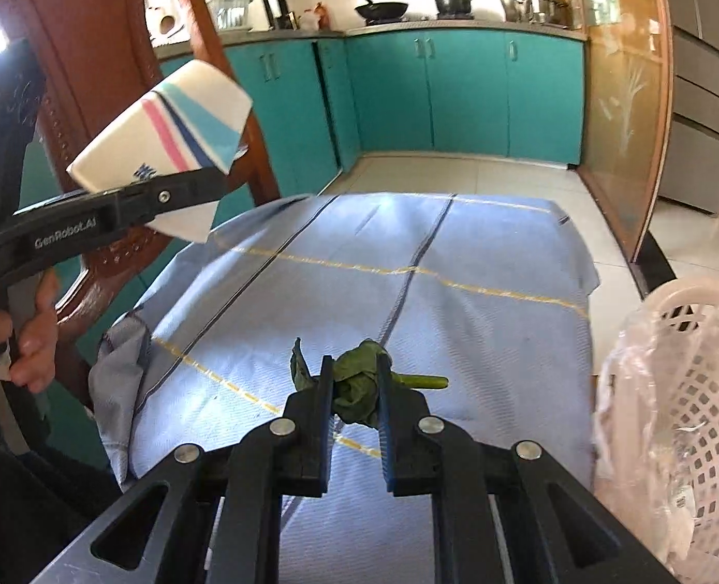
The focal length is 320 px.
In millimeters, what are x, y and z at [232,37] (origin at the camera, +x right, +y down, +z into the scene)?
(-392, -780, 687)

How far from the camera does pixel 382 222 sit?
1.193 feet

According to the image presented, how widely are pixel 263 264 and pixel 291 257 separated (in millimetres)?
33

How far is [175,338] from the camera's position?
0.277 meters

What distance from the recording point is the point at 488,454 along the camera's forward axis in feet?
0.224

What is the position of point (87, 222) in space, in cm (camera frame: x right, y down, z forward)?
(-10.3, -2.6, 8.6)

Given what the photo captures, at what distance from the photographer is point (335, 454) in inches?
6.79

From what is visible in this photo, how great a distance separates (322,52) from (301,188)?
673mm

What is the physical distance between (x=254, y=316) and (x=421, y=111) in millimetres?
1628

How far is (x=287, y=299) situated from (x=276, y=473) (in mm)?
238

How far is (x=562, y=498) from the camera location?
0.154 feet

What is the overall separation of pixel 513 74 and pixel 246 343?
1695 millimetres

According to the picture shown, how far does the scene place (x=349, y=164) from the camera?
160.7 centimetres

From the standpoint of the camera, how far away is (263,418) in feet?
0.658

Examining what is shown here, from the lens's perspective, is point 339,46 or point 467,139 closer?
point 339,46

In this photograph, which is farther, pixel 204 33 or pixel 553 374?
pixel 204 33

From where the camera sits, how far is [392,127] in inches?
63.67

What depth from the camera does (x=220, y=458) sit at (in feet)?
0.220

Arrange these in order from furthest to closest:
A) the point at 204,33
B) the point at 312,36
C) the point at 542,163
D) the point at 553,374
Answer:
the point at 542,163 → the point at 312,36 → the point at 204,33 → the point at 553,374

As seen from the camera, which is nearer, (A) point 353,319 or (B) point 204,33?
(A) point 353,319

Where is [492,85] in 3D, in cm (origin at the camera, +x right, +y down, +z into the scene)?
(67.4, -104.2, 126.2)

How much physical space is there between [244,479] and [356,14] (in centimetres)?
238.5

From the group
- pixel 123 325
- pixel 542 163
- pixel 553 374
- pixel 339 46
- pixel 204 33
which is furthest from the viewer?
pixel 542 163
